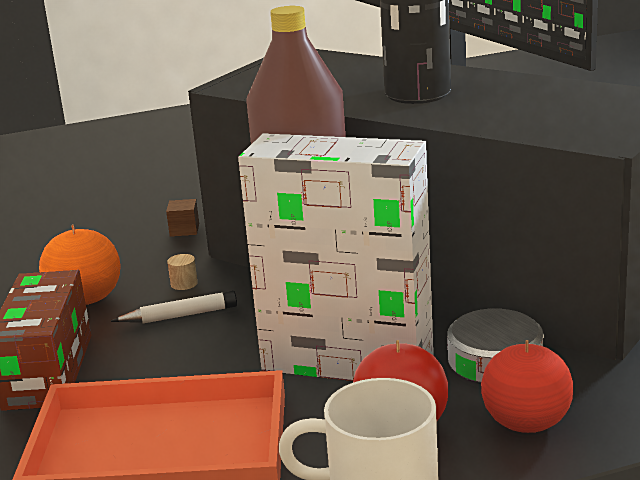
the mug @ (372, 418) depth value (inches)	35.2
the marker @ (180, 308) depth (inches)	45.3
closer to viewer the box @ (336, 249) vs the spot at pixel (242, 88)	box @ (336, 249)
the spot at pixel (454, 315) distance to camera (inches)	43.8
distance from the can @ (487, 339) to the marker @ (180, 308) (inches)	12.7
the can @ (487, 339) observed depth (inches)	39.6
